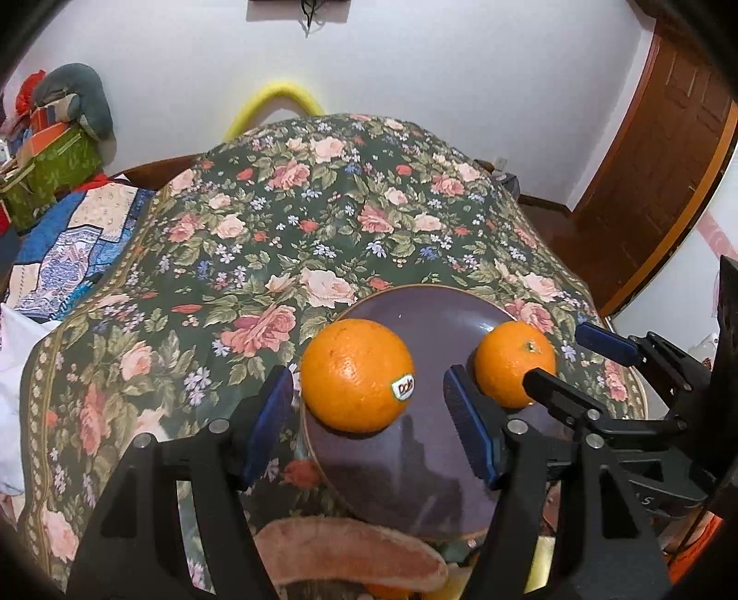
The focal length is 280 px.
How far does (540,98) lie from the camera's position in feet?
3.582

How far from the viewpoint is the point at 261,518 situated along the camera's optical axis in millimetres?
118

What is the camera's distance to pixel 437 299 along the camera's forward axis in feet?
0.762

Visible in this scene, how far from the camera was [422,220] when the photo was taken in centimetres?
36.4

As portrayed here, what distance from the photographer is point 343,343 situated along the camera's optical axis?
147mm

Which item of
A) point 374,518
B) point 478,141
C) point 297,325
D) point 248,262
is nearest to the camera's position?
point 374,518

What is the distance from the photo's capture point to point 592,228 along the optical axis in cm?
155.1

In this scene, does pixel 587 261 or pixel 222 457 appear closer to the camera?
pixel 222 457

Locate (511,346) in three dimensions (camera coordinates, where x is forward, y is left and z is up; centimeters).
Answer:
(17.2, -9.5, -3.3)

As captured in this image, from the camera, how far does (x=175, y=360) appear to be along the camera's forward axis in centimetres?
16.8

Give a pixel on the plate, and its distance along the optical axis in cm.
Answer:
(434, 314), 22.9 cm

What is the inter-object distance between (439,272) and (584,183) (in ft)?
7.208

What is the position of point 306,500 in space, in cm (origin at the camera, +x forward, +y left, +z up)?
(13.2, 3.7, -11.8)

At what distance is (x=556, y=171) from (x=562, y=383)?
2.113 m

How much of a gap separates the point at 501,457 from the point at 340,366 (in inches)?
3.71

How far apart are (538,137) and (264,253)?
1.817 m

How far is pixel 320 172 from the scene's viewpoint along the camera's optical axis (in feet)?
1.255

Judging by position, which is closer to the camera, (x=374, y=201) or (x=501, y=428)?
(x=501, y=428)
